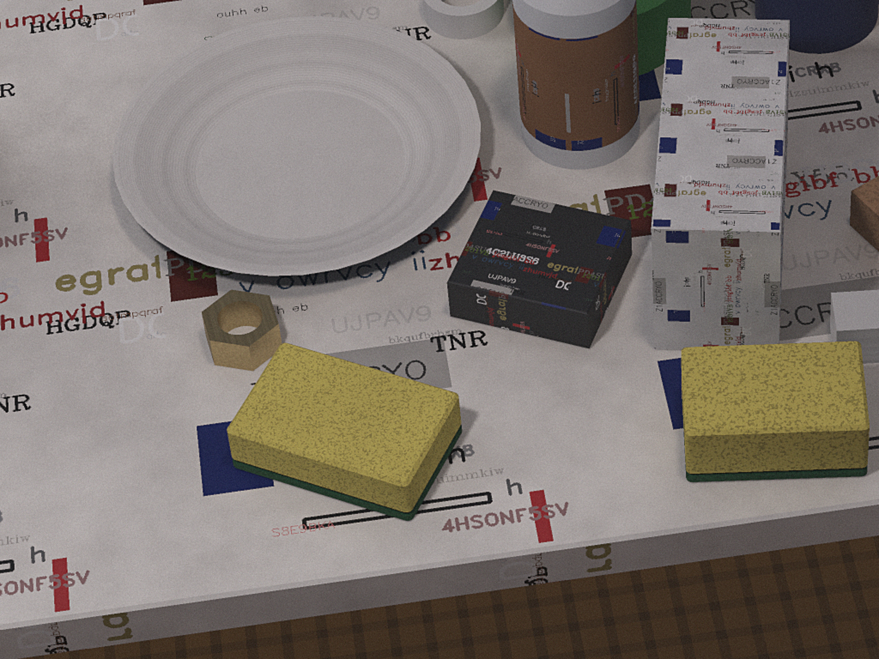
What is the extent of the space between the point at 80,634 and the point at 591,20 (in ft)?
1.420

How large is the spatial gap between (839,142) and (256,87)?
0.343 meters

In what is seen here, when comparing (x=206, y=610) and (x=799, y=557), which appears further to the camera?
(x=799, y=557)

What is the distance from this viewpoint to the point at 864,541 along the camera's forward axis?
262.2cm

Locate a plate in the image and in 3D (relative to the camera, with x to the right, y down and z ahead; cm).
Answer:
(296, 146), at (-8.3, -10.6, 180.7)

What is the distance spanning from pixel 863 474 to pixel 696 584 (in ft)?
3.270

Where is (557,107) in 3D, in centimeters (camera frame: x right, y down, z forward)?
(6.6, -12.5, 175.1)

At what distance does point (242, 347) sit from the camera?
1.684 m

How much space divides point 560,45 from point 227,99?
0.226 metres

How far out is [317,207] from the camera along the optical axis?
1.772 metres

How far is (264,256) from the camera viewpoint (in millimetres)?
1737

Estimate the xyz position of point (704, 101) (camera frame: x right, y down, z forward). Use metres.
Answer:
(0.143, -0.123, 1.677)

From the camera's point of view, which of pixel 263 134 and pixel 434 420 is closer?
pixel 434 420

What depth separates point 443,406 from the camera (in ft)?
5.347

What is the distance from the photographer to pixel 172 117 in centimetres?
181.8

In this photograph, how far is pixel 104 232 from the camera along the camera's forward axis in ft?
5.827

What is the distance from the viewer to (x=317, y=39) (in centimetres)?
184.8
